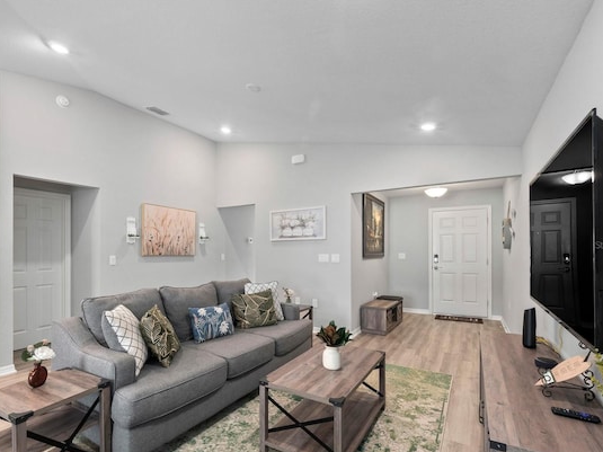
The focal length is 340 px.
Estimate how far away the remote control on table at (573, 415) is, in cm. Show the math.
Endpoints: (551, 409), (601, 420)
Physical size ~ 20.9 cm
Size in pixels = sqrt((601 - 551)**2 + (420 - 409)**2) = 51 px
Distance = focal length * physical size / size in pixels = 340 * 20.9 / 51 = 139.3 cm
